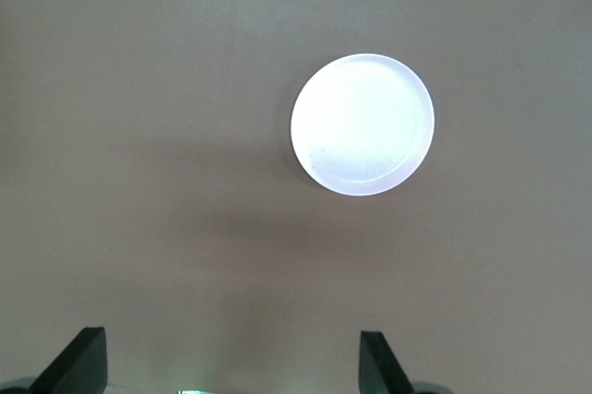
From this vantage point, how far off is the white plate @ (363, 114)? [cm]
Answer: 57.3 centimetres
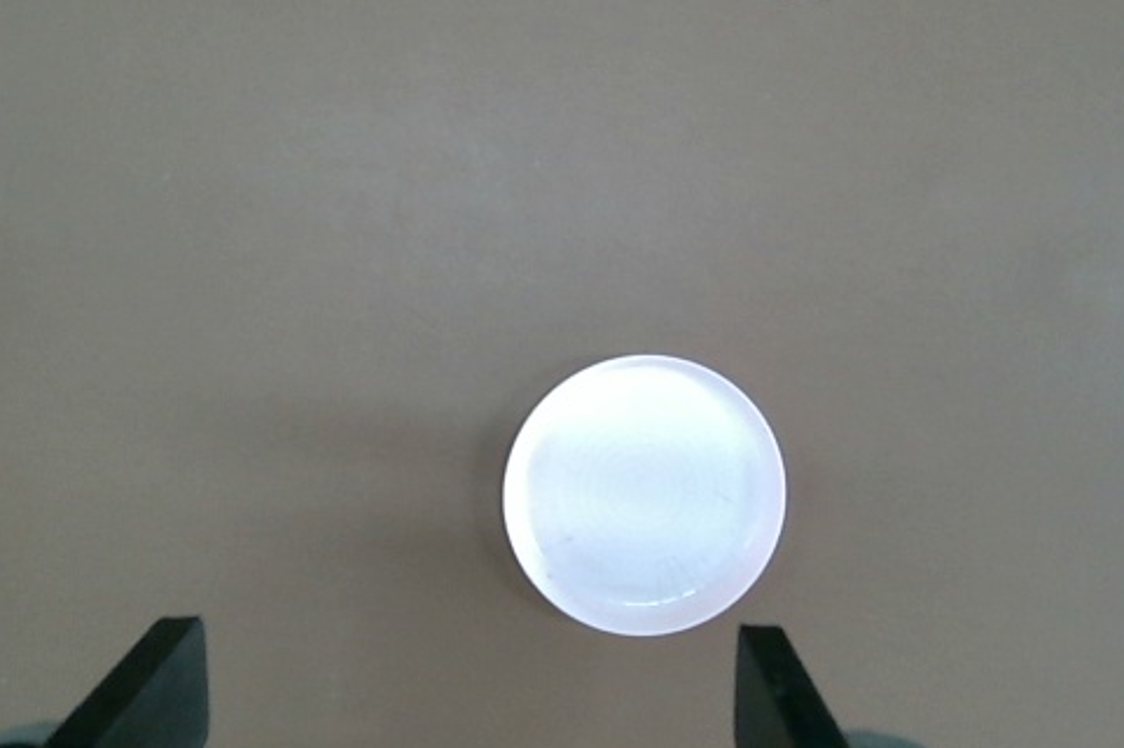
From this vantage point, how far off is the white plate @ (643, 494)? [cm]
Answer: 60.6 centimetres
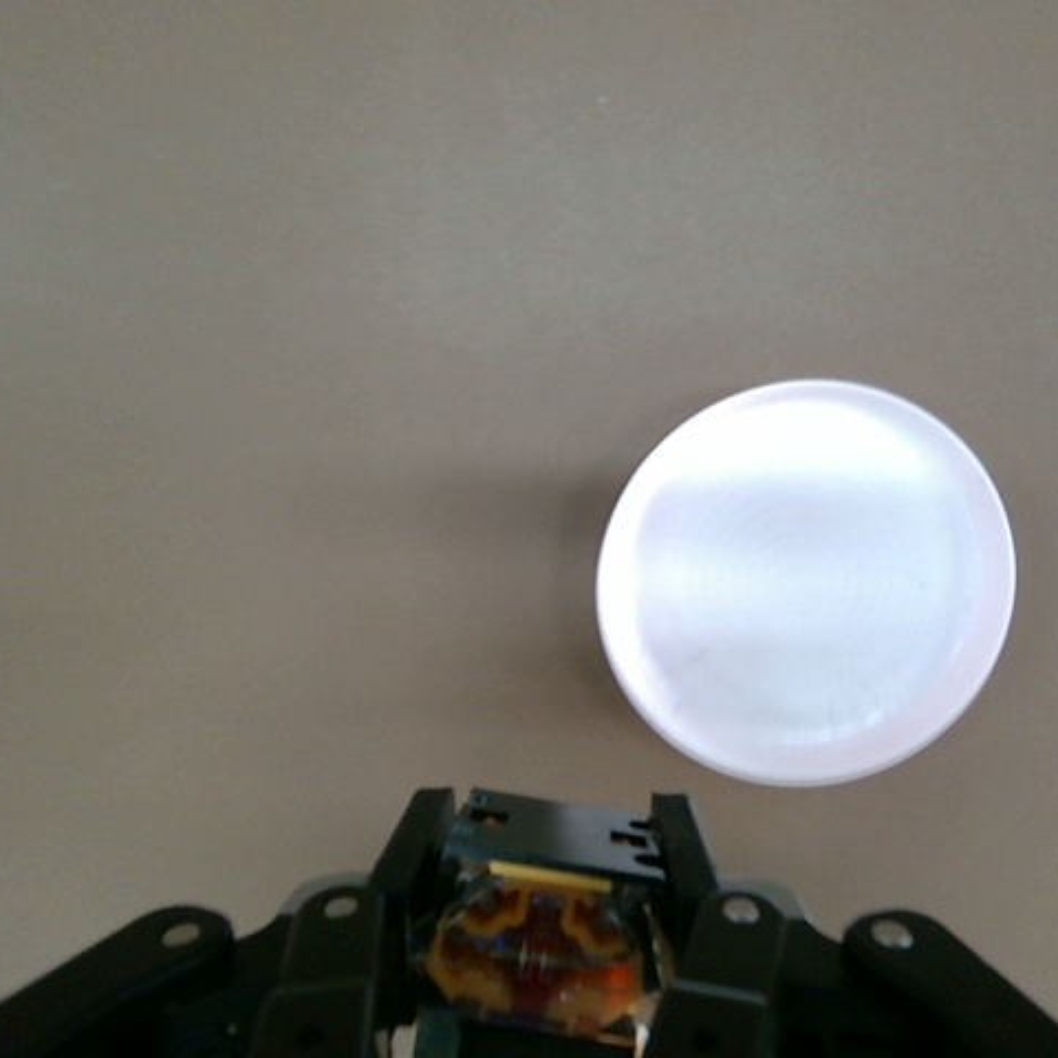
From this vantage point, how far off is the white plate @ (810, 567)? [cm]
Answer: 39.4 centimetres
